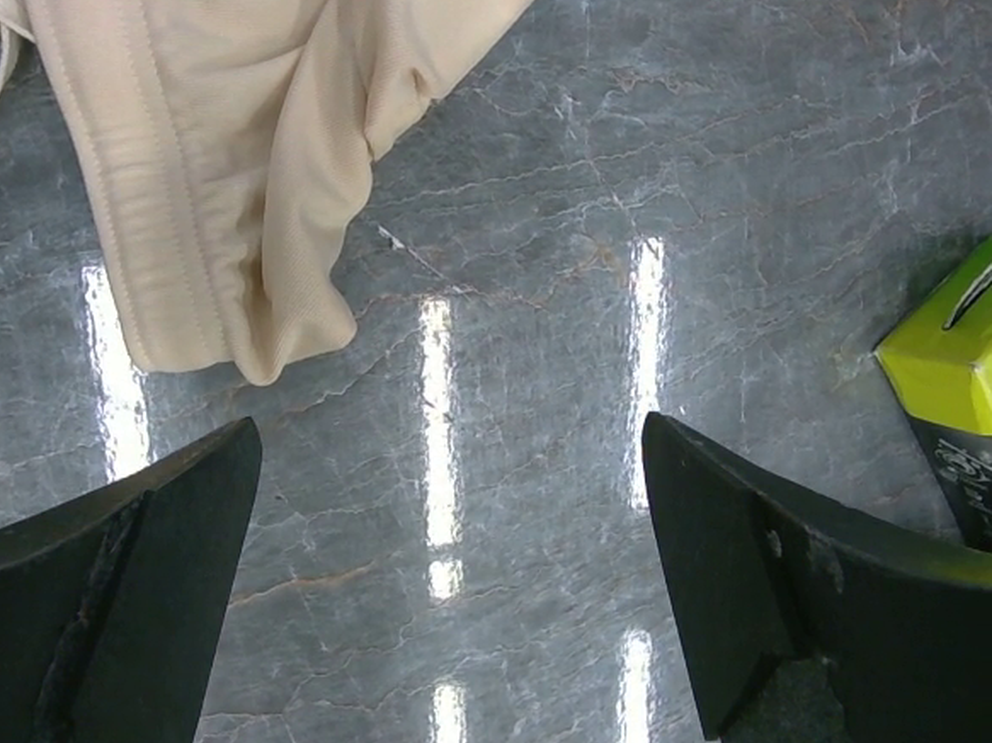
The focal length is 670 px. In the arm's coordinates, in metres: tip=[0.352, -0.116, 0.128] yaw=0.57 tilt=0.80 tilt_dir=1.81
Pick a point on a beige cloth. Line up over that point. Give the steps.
Beige cloth: pixel (233, 77)
Going straight down, the gripper lands at: (357, 360)
Gap right in the image ≈ -0.041 m
Gap up in the image ≈ 0.097 m
Image right, in the arm's axes = (cos(yaw), sin(yaw)) = (cos(0.57), sin(0.57)) = (0.842, 0.540)
Image up, in the arm's axes = (-sin(yaw), cos(yaw)) = (-0.540, 0.842)
Move = gap right * image right + gap up * image up = -0.041 * (0.842, 0.540) + 0.097 * (-0.540, 0.842) = (-0.087, 0.060) m
Goal = tip + move = (0.352, -0.116) + (-0.087, 0.060) = (0.265, -0.056) m
Length of the move = sqrt((-0.087)^2 + 0.060^2) = 0.106 m
Lined up before moving (within 0.02 m)? 0.106 >= 0.02, so no
